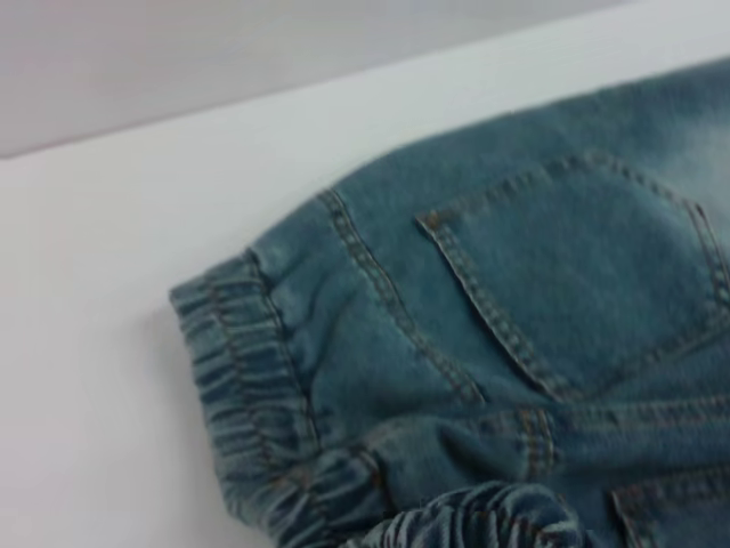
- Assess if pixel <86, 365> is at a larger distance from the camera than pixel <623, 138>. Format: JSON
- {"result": false}
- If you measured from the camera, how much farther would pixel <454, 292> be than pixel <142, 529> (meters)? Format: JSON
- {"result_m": 0.052}
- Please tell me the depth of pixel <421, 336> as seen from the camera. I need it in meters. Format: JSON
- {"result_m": 0.302}
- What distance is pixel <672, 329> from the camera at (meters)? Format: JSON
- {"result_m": 0.314}
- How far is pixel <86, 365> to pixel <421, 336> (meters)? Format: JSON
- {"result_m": 0.147}
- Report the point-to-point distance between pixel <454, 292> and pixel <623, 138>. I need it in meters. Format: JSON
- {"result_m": 0.141}
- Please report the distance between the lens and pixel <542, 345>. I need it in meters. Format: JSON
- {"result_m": 0.309}
